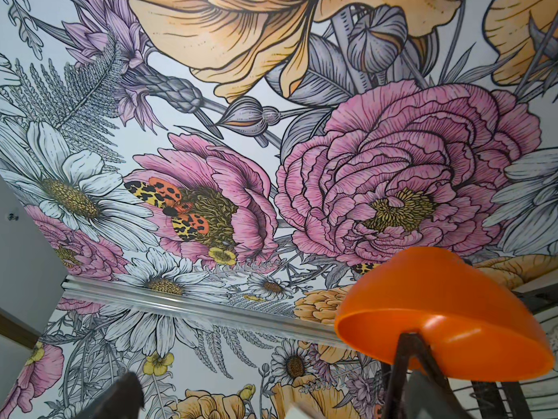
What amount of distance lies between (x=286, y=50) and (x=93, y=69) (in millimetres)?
215

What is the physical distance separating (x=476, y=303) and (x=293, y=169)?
27.5 centimetres

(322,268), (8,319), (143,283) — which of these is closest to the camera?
(322,268)

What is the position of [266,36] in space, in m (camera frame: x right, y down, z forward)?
(-0.012, -0.150, 0.267)

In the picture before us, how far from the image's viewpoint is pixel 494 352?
0.174 meters

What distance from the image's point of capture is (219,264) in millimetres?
585

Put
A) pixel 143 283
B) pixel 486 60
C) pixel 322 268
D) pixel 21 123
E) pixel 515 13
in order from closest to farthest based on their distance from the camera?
pixel 515 13 < pixel 486 60 < pixel 21 123 < pixel 322 268 < pixel 143 283

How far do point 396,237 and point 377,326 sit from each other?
0.910 feet

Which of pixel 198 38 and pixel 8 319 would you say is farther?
pixel 8 319

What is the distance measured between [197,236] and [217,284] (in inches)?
7.27

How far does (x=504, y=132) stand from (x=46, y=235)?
0.789 m

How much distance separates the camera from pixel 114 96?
1.074 feet

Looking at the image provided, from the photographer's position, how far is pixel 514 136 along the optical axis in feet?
1.019

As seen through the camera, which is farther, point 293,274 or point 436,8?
point 293,274

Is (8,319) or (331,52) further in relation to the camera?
(8,319)

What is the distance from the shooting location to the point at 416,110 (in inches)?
11.90

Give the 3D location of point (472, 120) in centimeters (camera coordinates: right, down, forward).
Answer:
(20.6, -8.7, 30.2)

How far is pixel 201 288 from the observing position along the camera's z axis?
674 mm

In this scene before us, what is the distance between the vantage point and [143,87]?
1.037 feet

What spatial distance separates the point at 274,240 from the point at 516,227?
1.228 feet

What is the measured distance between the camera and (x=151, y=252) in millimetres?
574

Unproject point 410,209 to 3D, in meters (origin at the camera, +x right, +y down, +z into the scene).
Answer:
(0.194, 0.003, 0.406)

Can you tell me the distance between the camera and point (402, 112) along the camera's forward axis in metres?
0.305
